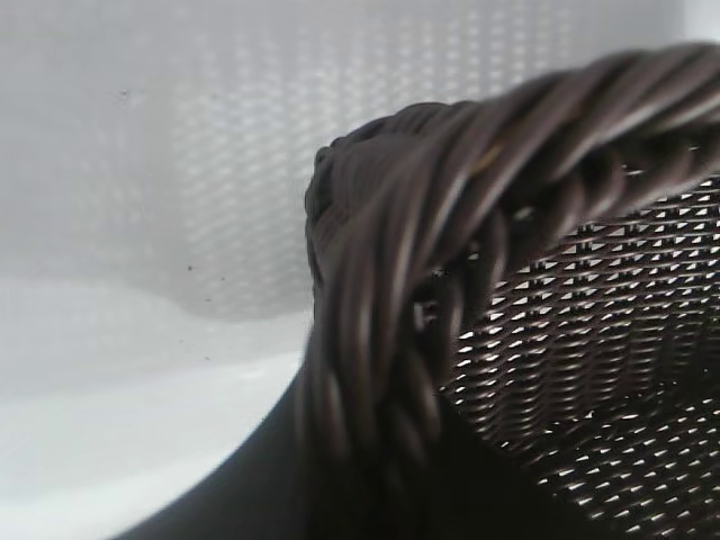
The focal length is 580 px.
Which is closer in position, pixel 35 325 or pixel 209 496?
pixel 209 496

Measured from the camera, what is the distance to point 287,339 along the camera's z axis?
24.5 centimetres

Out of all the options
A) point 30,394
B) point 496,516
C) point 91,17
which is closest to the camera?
point 496,516

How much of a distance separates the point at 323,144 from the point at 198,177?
47 mm

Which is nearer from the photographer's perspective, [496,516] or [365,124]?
[496,516]

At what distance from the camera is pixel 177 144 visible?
0.648 ft

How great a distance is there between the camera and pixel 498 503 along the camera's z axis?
6.8 cm

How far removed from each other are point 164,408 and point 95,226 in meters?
0.082

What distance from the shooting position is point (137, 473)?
242mm

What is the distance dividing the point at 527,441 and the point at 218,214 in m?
0.139

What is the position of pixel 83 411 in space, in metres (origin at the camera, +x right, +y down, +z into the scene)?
(-0.107, 0.059, 0.221)

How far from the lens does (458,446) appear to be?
0.270 feet

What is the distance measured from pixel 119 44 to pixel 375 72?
0.087m

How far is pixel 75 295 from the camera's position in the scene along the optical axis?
20.3cm

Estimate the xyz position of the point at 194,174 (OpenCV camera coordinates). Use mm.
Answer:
(-61, -28, 203)

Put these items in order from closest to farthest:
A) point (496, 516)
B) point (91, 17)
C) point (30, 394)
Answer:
point (496, 516), point (91, 17), point (30, 394)

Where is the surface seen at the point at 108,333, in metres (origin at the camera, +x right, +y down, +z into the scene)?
(-0.095, 0.029, 0.213)

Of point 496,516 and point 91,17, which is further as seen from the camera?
point 91,17

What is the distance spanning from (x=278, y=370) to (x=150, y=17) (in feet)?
0.473

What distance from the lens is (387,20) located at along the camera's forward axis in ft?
0.689

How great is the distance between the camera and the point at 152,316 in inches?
8.56

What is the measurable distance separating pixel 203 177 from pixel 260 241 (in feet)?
0.108

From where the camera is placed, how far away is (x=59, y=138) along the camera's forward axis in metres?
0.183
